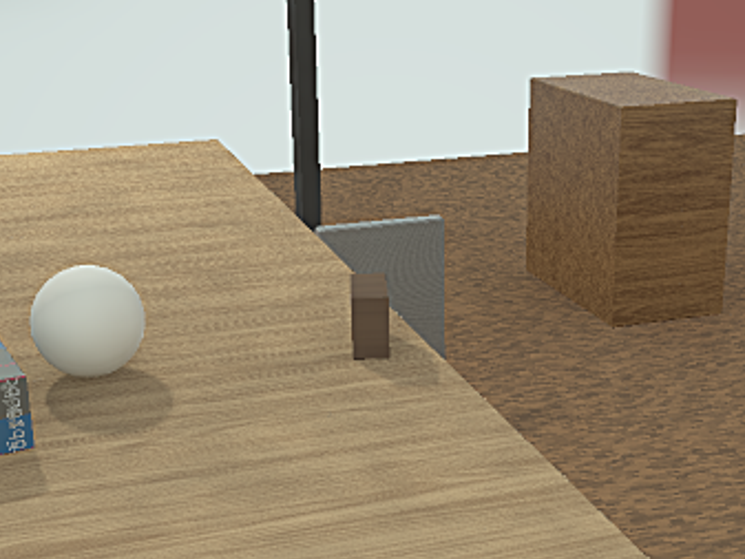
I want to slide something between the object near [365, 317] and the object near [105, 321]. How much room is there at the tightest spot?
0.124 metres.
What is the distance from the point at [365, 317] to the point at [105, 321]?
0.155 metres.
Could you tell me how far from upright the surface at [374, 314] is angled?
0°.
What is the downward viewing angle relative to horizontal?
17°.
